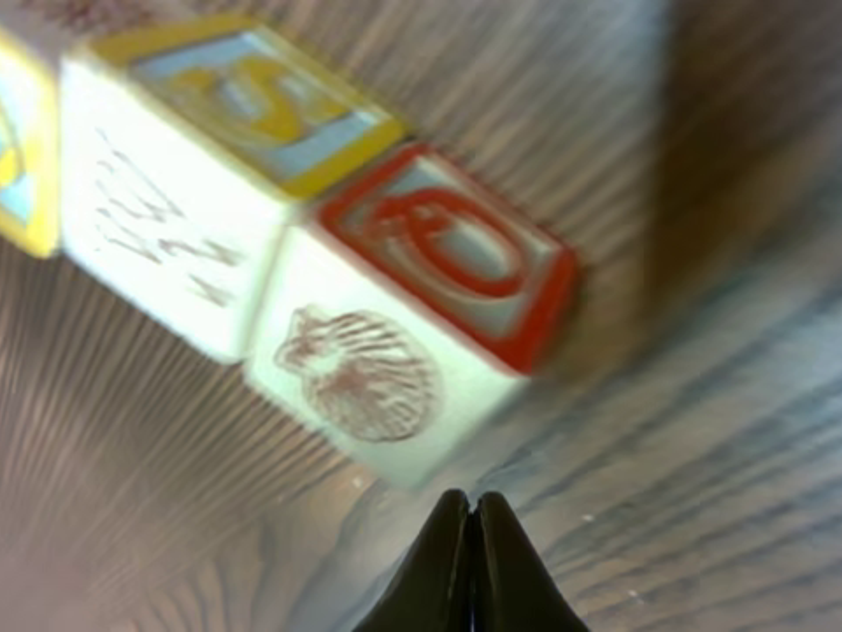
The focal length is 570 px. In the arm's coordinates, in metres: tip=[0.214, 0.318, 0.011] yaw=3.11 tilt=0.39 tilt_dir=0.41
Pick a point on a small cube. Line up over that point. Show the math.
Small cube: pixel (418, 239)
Where the gripper would land: (506, 439)
Offset right in the image ≈ -0.009 m
Offset up in the image ≈ 0.050 m
Image right, in the arm's axes = (cos(yaw), sin(yaw)) = (cos(3.11), sin(3.11)) = (-1.000, 0.032)
Image up, in the arm's axes = (-sin(yaw), cos(yaw)) = (-0.032, -1.000)
Move = offset right × image right + offset up × image up = -0.009 × (-1.000, 0.032) + 0.050 × (-0.032, -1.000) = (0.007, -0.050) m
Target = tip + move = (0.214, 0.318) + (0.007, -0.050) = (0.221, 0.268) m
Length of the move = √(0.007² + (-0.050)²) = 0.050 m
Lined up before moving (within 0.02 m)? 0.050 ≥ 0.02, so no
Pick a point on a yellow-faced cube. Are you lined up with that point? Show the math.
Yellow-faced cube: pixel (172, 195)
Where the gripper would land: (506, 439)
Offset right in the image ≈ -0.035 m
Offset up in the image ≈ 0.056 m
Image right, in the arm's axes = (cos(yaw), sin(yaw)) = (cos(3.11), sin(3.11)) = (-1.000, 0.032)
Image up, in the arm's axes = (-sin(yaw), cos(yaw)) = (-0.032, -1.000)
Move = offset right × image right + offset up × image up = -0.035 × (-1.000, 0.032) + 0.056 × (-0.032, -1.000) = (0.033, -0.057) m
Target = tip + move = (0.214, 0.318) + (0.033, -0.057) = (0.247, 0.261) m
Length of the move = √(0.033² + (-0.057)²) = 0.066 m
Lined up (within 0.02 m)? 0.066 ≥ 0.02, so no
